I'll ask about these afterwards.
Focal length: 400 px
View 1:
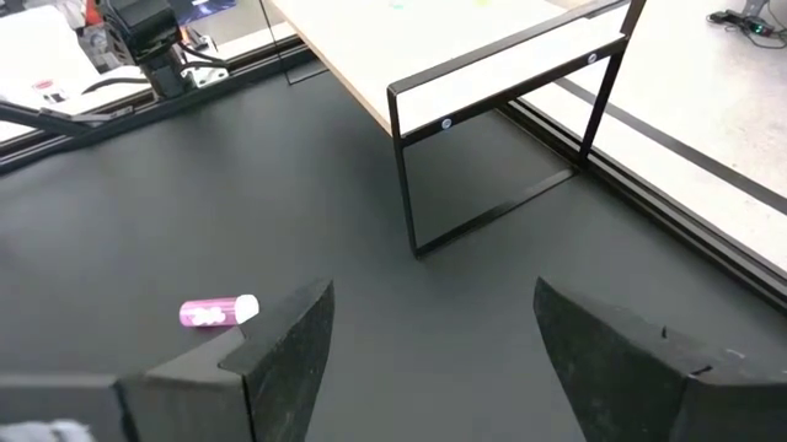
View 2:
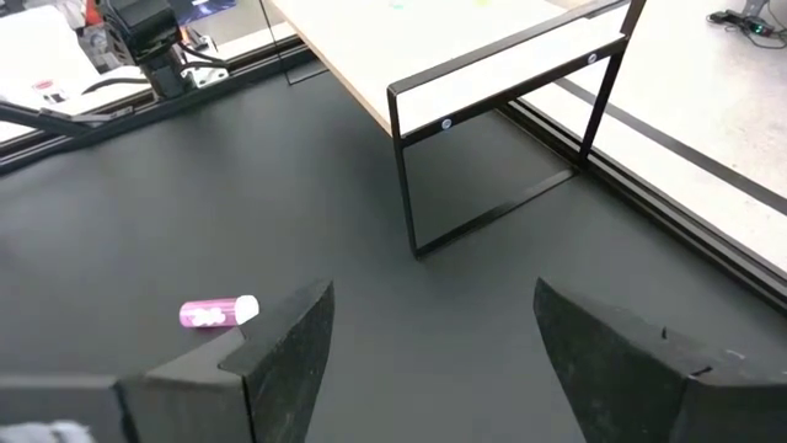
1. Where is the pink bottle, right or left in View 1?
Left
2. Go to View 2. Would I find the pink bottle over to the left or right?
Left
